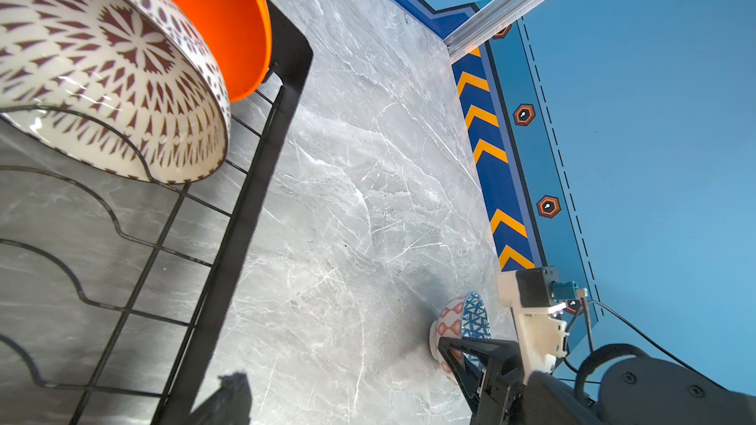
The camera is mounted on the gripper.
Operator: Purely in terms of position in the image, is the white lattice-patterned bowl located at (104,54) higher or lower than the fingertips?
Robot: higher
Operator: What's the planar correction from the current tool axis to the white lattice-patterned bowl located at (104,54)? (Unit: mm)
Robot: left: 159mm and up: 98mm
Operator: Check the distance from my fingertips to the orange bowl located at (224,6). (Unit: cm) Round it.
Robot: around 23cm
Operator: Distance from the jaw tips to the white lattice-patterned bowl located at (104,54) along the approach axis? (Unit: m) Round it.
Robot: around 0.12m
